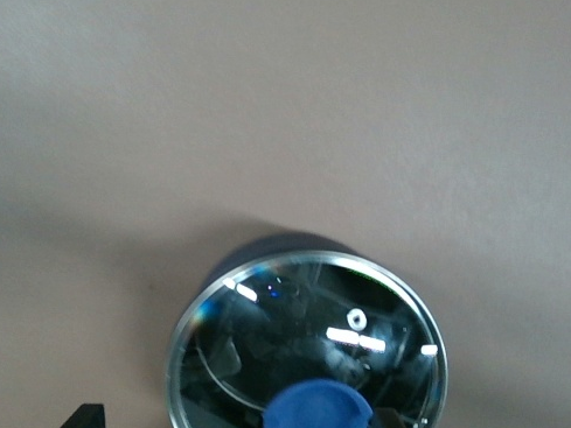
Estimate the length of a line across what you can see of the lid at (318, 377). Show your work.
True size ~ 16.4 cm
Edges: (168, 377), (445, 377)
Size in pixels = 445 - 168 = 277 px
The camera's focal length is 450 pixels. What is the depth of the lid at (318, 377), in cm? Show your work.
Distance = focal length * true size / size in pixels = 450 * 16.4 / 277 = 26.6 cm
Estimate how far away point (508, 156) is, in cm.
32.9
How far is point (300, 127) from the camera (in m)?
0.320
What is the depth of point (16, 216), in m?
0.328
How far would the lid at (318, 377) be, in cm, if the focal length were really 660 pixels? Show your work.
Distance = focal length * true size / size in pixels = 660 * 16.4 / 277 = 39.1 cm
